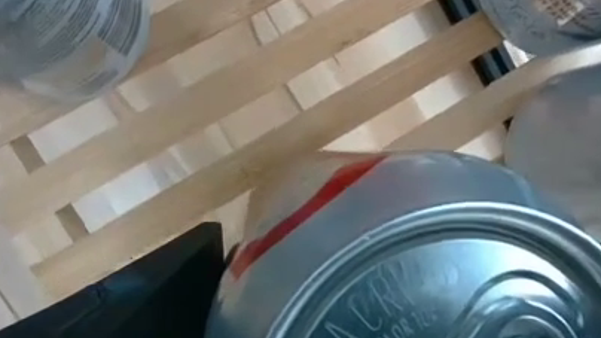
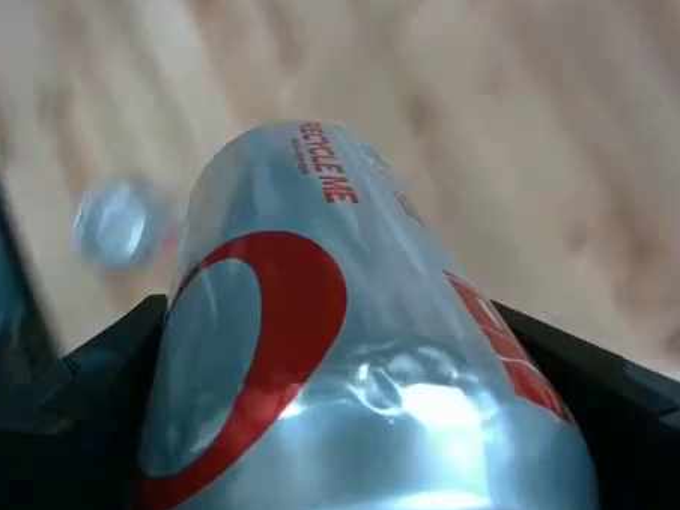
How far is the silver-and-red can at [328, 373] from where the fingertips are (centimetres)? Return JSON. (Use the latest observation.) {"answer_cm": 4.8}
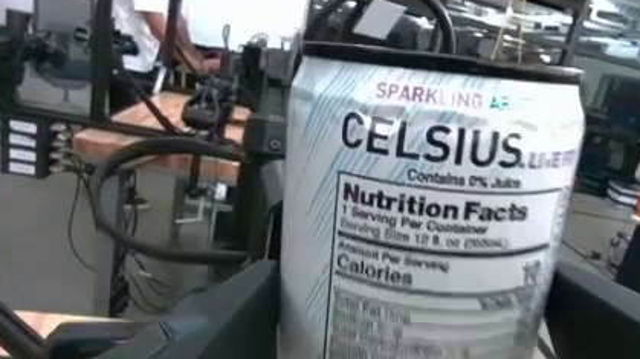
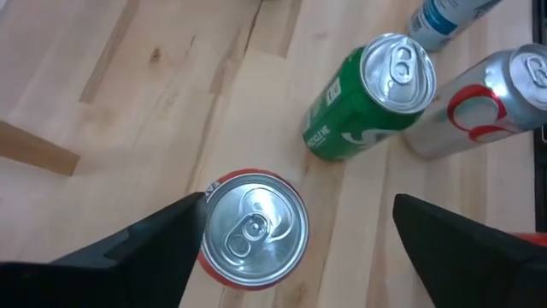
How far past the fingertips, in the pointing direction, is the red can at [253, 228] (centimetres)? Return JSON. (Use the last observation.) {"answer_cm": 1.8}
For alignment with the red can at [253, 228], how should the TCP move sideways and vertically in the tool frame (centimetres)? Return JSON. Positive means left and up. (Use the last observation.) {"left_cm": 2.1, "up_cm": -2.4}
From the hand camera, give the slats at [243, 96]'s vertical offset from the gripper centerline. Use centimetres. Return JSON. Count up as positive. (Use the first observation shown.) {"up_cm": 1.8}
